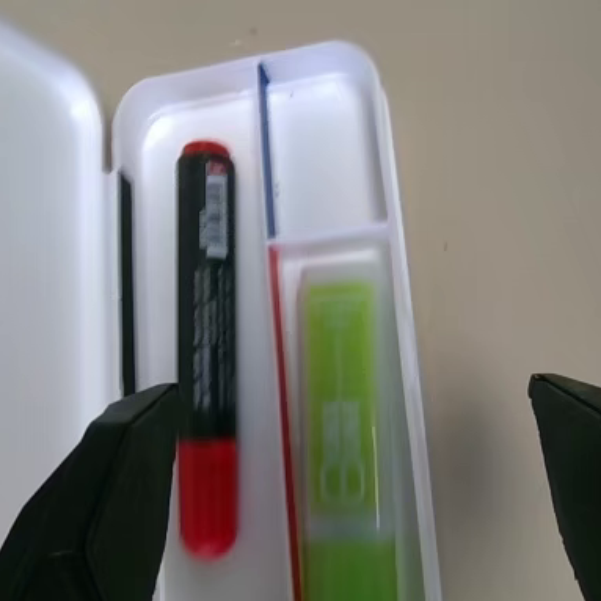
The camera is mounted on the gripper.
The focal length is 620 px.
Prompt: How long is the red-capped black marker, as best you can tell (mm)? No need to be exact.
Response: 125mm

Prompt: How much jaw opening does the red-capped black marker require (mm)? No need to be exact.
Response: 16mm

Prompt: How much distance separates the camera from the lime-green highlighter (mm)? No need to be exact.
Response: 166mm

